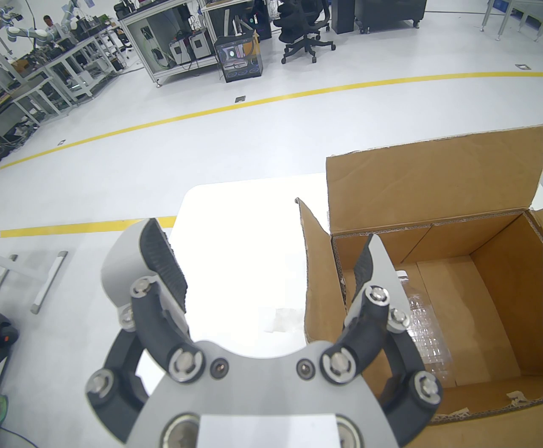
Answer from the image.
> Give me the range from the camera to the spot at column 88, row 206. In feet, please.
approx. 5.7 feet
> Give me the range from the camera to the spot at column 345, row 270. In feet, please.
approx. 1.4 feet
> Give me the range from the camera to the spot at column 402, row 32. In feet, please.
approx. 8.1 feet
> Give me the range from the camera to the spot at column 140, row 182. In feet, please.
approx. 5.8 feet
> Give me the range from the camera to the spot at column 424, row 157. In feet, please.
approx. 0.8 feet
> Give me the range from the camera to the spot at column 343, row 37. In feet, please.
approx. 8.7 feet
